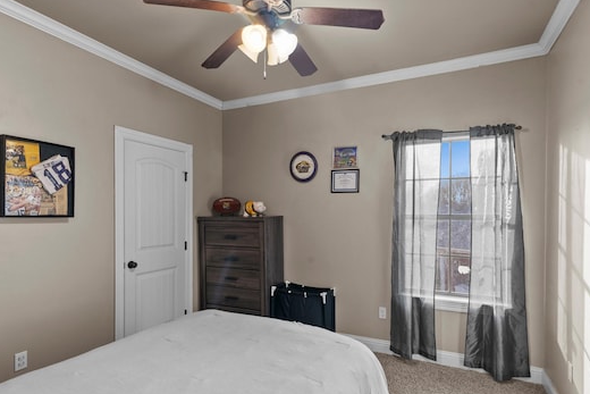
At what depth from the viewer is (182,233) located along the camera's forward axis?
3539mm

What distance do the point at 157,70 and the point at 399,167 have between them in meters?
2.37

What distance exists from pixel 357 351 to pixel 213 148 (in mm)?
2931

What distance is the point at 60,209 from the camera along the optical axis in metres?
2.42

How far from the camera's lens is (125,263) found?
2912 millimetres

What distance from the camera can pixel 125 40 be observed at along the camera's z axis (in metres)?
2.65

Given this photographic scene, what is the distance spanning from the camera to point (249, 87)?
11.9 ft

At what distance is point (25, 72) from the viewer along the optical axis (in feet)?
7.53

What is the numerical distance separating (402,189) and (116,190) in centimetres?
244

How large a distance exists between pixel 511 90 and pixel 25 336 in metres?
3.97

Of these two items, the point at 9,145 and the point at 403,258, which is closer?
the point at 9,145

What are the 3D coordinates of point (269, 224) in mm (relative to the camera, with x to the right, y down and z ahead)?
(-254, 279, 3434)

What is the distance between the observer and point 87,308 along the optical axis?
2.59 m

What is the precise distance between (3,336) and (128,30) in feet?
7.16

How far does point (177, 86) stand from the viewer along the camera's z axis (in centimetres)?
347

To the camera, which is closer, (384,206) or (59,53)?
(59,53)

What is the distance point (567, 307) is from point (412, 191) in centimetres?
136

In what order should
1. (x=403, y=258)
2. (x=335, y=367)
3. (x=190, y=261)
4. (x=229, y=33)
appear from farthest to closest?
(x=190, y=261)
(x=403, y=258)
(x=229, y=33)
(x=335, y=367)

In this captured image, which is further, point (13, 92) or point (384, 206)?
point (384, 206)

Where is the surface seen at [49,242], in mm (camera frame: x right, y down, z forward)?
(-1692, 317, 2365)

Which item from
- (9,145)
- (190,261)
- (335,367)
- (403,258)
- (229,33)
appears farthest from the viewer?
(190,261)

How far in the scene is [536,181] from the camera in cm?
268

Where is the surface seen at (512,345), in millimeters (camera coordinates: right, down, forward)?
(1702, 1166, 2620)
